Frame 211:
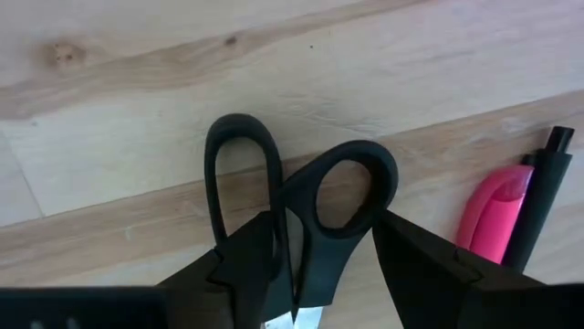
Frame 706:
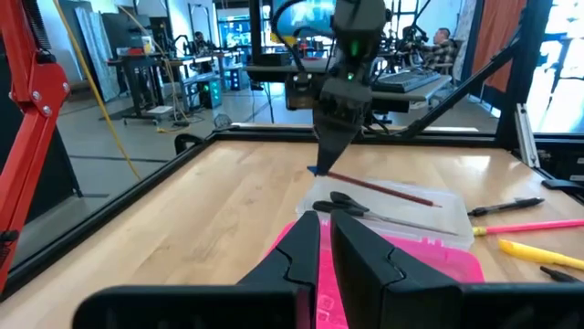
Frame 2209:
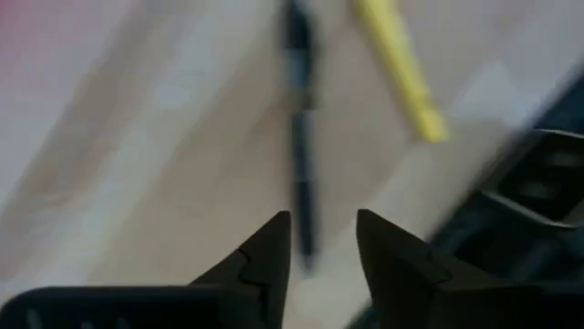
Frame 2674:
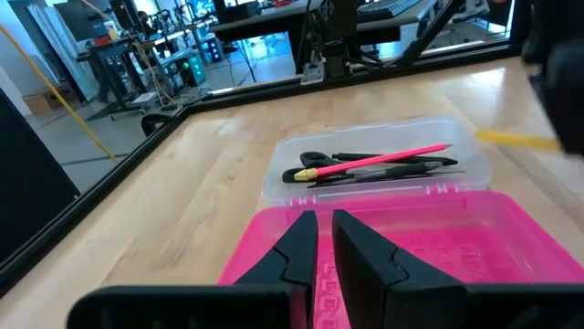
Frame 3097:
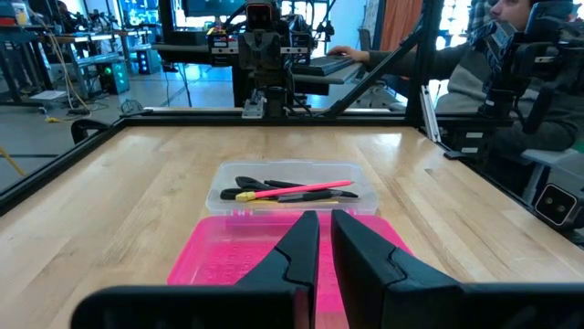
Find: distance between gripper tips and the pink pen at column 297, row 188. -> 32.7 cm
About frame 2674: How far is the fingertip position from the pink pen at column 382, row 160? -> 25.5 cm
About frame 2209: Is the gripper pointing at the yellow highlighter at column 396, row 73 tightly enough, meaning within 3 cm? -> no
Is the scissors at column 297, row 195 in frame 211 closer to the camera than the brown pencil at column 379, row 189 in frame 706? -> yes
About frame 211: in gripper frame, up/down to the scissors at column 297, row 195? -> up 1.2 cm
